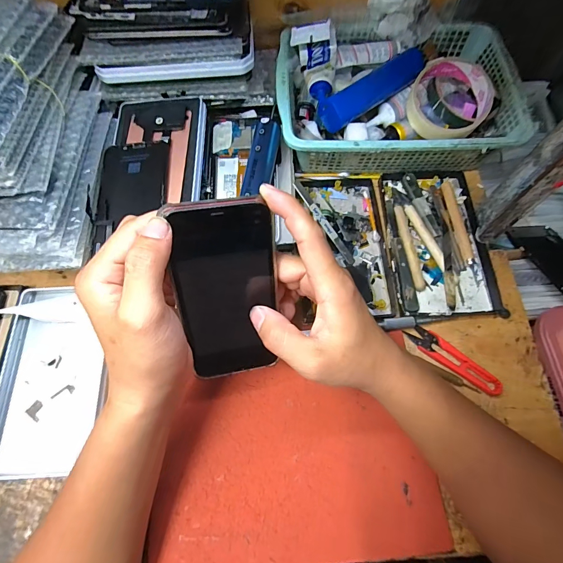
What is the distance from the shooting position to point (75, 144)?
1.069 ft

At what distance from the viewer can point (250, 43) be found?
0.373 metres

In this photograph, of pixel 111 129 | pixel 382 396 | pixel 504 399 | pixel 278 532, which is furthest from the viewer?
pixel 111 129

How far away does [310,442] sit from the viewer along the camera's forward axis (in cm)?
31.1

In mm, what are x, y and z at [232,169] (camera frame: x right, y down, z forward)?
(-57, -130, 389)

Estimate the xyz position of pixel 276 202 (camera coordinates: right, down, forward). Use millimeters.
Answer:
(-3, -52, 219)

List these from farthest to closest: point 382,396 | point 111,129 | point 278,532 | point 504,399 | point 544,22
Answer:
point 544,22 → point 111,129 → point 504,399 → point 278,532 → point 382,396

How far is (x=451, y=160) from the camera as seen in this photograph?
390 millimetres

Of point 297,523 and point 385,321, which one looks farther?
point 385,321

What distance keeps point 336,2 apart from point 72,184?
1.175 ft

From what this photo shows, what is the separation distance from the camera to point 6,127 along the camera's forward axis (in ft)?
0.902

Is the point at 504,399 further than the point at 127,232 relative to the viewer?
Yes

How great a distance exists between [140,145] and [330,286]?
281 millimetres

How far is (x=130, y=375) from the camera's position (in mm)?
206

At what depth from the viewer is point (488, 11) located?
0.626 metres

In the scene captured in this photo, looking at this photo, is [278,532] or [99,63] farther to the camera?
[99,63]

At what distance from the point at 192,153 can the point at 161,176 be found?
4.3 cm

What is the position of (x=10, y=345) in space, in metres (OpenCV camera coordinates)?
(-0.278, 0.065, 0.342)

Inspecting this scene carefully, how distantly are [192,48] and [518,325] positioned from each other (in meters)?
0.452

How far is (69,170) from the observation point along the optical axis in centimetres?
31.8

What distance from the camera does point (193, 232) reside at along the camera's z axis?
0.731ft

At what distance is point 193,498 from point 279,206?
0.265 metres

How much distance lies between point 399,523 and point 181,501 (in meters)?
0.190
